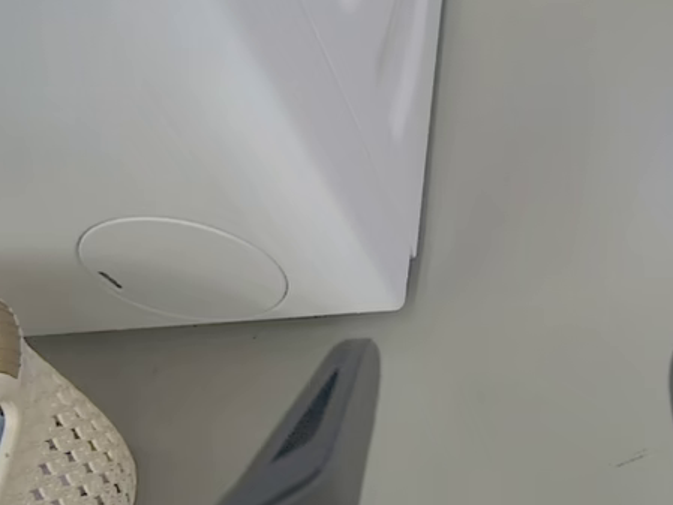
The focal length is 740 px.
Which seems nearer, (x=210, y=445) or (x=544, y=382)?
(x=544, y=382)

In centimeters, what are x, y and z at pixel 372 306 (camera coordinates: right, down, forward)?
(2.1, 3.0, 41.9)

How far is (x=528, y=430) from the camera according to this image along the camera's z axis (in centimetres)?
36.9

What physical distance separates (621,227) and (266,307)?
21.1cm

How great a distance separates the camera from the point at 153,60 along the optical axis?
0.279 metres

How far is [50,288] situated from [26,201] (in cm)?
9.0

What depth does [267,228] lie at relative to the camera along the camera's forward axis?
0.363 metres

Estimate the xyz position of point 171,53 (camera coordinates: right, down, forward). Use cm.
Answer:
(-5.6, -7.0, 27.3)

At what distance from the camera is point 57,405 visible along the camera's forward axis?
0.366m

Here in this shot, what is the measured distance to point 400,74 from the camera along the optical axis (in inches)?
17.11

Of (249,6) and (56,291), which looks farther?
(56,291)

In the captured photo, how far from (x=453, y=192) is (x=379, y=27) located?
0.120 metres

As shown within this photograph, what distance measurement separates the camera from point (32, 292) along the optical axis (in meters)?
0.453

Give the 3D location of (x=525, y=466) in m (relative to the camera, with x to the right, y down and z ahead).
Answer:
(0.094, 0.108, 0.360)

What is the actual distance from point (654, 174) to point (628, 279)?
75mm

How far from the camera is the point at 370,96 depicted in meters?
0.378

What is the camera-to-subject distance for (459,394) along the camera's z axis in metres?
0.395

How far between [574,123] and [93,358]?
342 mm

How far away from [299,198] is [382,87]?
0.098 meters

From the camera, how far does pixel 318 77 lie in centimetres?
32.0

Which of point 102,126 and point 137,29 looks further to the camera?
point 102,126

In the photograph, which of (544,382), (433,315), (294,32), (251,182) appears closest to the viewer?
(294,32)

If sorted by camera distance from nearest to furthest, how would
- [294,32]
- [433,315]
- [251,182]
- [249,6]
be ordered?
[249,6] < [294,32] < [251,182] < [433,315]
